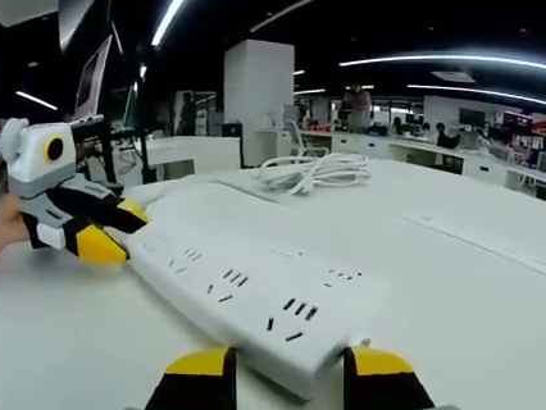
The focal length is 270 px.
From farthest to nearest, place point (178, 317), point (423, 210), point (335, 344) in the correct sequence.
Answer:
point (423, 210) > point (178, 317) > point (335, 344)

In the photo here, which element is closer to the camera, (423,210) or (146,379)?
(146,379)

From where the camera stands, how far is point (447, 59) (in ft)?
11.322

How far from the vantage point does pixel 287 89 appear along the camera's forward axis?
463.2 centimetres

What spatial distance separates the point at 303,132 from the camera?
135.51 inches

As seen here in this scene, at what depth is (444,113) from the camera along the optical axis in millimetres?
4401

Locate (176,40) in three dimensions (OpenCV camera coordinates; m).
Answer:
(-1.843, -3.149, 4.199)

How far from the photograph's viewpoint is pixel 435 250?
23.3 centimetres

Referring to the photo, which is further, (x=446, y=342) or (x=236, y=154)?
(x=236, y=154)

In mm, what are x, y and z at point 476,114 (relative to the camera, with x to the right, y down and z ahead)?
(3787, -1854, 3873)

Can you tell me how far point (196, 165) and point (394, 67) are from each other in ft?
15.483

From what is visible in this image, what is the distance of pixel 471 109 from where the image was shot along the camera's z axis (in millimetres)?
3942

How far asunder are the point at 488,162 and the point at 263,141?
3.530 m

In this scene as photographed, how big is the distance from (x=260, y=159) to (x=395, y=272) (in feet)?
14.709

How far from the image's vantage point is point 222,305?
0.133m

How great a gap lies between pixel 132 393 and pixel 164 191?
0.435m

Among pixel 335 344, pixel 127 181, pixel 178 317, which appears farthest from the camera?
pixel 127 181

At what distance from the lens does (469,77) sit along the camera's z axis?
3.506 meters

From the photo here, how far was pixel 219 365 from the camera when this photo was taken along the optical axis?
8.4cm

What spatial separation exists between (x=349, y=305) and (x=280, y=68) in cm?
507.1

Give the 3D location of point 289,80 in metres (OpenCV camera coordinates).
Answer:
(0.265, -2.312, 4.610)

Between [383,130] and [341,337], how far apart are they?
4.013m
